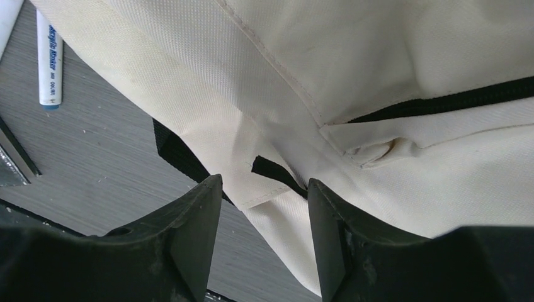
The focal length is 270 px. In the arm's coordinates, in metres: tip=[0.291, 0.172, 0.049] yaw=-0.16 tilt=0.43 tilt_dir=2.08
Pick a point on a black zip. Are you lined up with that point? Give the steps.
Black zip: at (512, 90)
Where the gripper would land: (268, 171)
Gap right in the image ~ 0.100 m
Gap up in the image ~ 0.059 m
Image right, in the arm's axes = (cos(yaw), sin(yaw)) = (cos(-0.16), sin(-0.16)) = (0.987, -0.159)
Image up, in the arm's axes = (-sin(yaw), cos(yaw)) = (0.159, 0.987)
Move = gap right * image right + gap up * image up = 0.100 * (0.987, -0.159) + 0.059 * (0.159, 0.987) = (0.108, 0.042) m
New position = tip + move = (0.291, 0.172) + (0.108, 0.042) = (0.399, 0.214) m
Distance to move = sqrt(0.108**2 + 0.042**2) = 0.116 m
Lined up (within 0.02 m)? 0.116 >= 0.02, so no
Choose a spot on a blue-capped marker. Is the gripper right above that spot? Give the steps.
Blue-capped marker: at (49, 39)
Where the gripper would land: (268, 171)
Gap right in the image ~ -0.151 m
Gap up in the image ~ 0.064 m
Image right, in the arm's axes = (cos(yaw), sin(yaw)) = (cos(-0.16), sin(-0.16)) = (0.987, -0.159)
Image up, in the arm's axes = (-sin(yaw), cos(yaw)) = (0.159, 0.987)
Move = gap right * image right + gap up * image up = -0.151 * (0.987, -0.159) + 0.064 * (0.159, 0.987) = (-0.139, 0.087) m
New position = tip + move = (0.291, 0.172) + (-0.139, 0.087) = (0.152, 0.259) m
Distance to move = sqrt((-0.139)**2 + 0.087**2) = 0.164 m
Lined up (within 0.02 m)? 0.164 >= 0.02, so no
